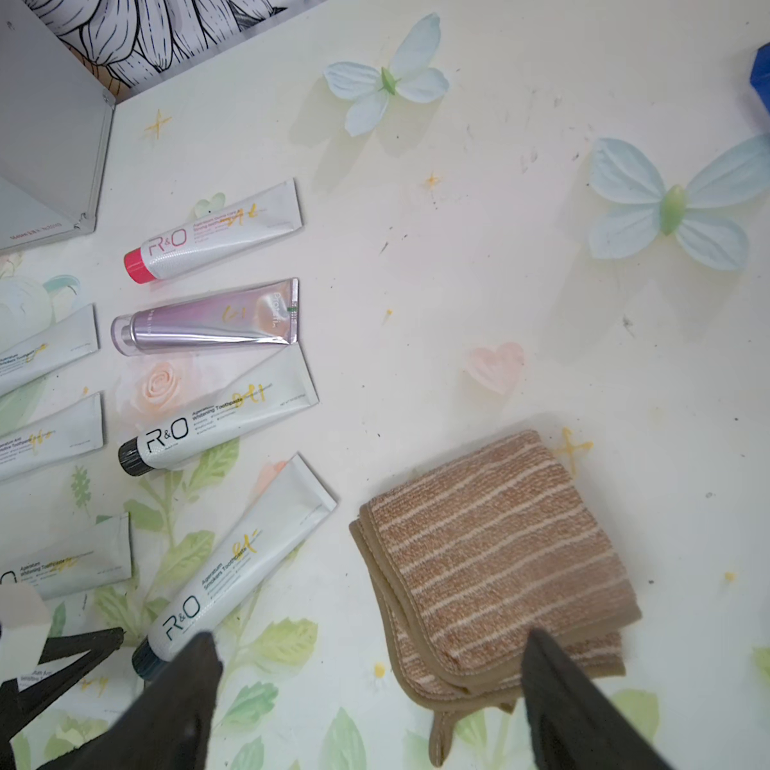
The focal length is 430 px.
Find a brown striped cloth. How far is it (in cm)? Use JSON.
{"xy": [489, 554], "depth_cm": 24.9}
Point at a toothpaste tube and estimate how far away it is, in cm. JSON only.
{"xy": [262, 217], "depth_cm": 37.1}
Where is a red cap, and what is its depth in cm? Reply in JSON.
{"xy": [133, 263], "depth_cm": 39.1}
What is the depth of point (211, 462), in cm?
34.0
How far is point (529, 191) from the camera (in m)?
0.307
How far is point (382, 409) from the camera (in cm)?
30.2
